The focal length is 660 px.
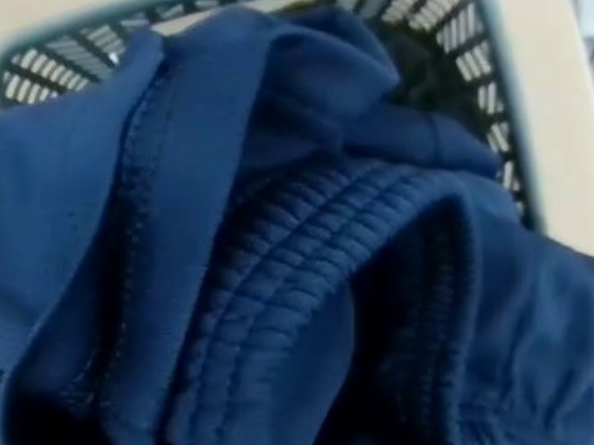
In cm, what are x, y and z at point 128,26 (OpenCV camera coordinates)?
(-7.1, -8.7, 27.4)

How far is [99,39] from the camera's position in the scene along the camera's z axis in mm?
276

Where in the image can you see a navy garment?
(295, 329)

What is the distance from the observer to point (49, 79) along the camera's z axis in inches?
11.08

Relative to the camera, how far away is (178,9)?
0.272 meters

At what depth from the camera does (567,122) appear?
1.300 ft

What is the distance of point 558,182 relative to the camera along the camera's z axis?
1.307ft

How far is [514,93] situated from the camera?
271mm

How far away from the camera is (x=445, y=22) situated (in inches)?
11.74

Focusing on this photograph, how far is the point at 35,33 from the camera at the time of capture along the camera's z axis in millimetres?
259

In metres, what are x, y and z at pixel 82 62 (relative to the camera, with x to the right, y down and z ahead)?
(-0.095, -0.075, 0.287)
